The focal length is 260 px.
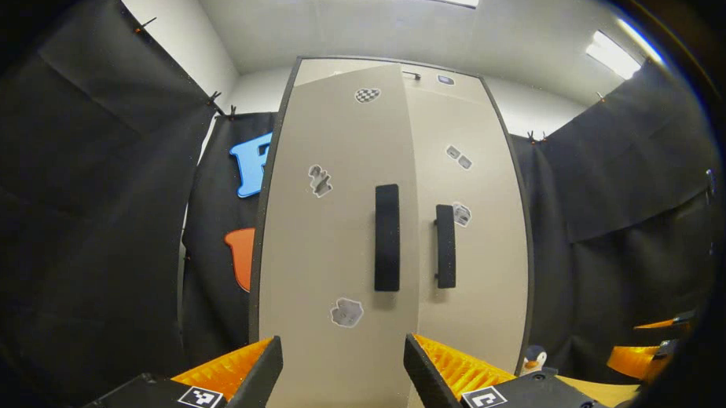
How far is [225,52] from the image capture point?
5.085 ft

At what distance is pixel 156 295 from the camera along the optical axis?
61.2 cm

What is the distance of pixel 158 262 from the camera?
2.158 ft

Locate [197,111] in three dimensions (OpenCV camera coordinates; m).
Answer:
(-0.728, -0.501, 0.888)

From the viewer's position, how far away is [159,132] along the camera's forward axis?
669 mm

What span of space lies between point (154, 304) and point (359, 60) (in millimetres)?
1089

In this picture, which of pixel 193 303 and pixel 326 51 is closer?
pixel 193 303

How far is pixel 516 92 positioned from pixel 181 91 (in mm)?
2440

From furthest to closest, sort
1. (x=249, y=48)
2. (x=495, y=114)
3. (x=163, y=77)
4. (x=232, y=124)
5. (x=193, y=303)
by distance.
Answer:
(x=249, y=48), (x=232, y=124), (x=193, y=303), (x=163, y=77), (x=495, y=114)

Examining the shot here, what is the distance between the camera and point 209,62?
4.496 ft

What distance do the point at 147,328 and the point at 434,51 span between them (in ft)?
8.70

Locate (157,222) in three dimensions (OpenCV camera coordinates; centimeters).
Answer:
(-73.3, 5.3, 67.9)

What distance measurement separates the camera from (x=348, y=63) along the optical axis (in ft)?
1.74

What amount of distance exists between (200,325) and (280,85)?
1.96 m

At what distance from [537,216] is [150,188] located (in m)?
1.49

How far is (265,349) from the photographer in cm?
11.5

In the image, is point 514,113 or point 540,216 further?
point 514,113

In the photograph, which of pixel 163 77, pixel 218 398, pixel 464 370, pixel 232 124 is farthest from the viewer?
pixel 232 124

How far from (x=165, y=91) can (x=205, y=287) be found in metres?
0.93

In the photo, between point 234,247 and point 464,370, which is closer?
point 464,370

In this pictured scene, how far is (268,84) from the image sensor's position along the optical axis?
1.77 metres

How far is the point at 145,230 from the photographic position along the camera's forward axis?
616 mm

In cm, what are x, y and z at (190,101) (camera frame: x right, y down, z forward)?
(-73.2, -53.8, 82.3)
